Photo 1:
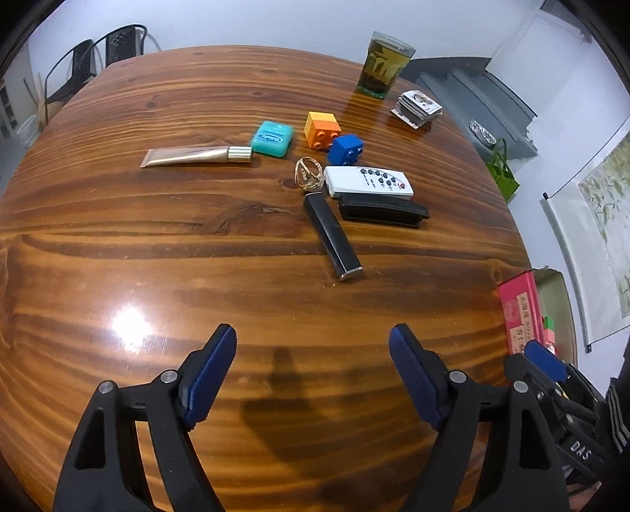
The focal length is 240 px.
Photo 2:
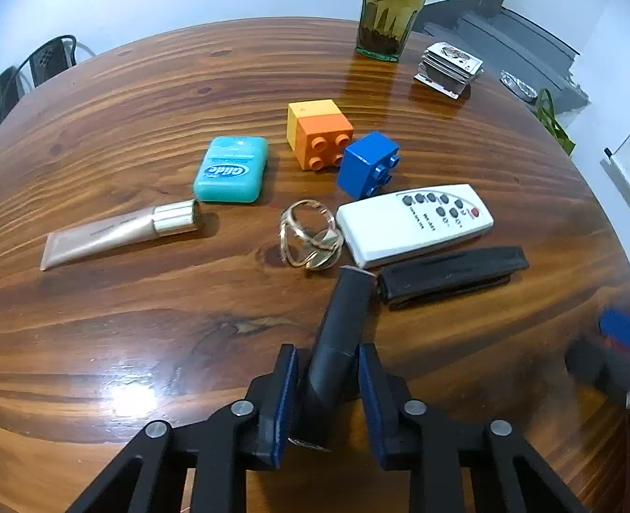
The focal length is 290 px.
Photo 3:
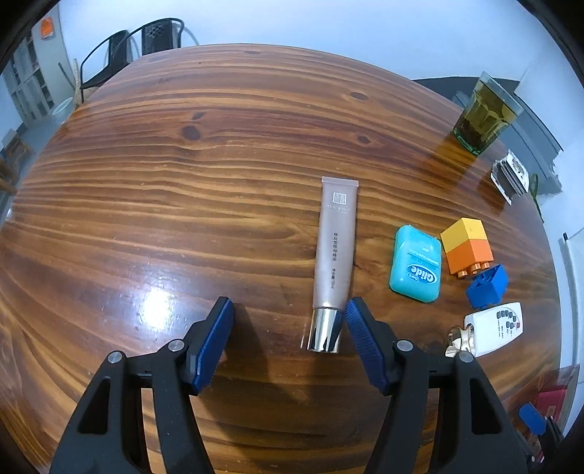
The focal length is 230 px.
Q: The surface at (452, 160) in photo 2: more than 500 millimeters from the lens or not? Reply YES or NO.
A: NO
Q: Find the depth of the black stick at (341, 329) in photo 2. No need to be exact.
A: 117 millimeters
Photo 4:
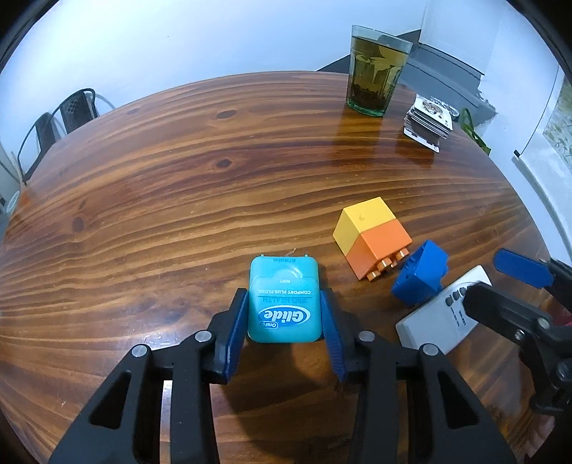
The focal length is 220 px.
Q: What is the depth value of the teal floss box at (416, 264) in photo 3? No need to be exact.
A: 132 millimeters
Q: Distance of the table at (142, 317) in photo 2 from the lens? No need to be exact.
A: 128 millimeters
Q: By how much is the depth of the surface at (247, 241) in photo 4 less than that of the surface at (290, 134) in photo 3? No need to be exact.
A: 43 millimeters
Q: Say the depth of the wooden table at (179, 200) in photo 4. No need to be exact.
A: 170 millimeters
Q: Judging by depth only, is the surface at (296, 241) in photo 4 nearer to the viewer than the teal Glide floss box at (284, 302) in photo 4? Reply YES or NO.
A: NO
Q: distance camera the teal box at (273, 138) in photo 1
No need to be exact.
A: 236 millimeters
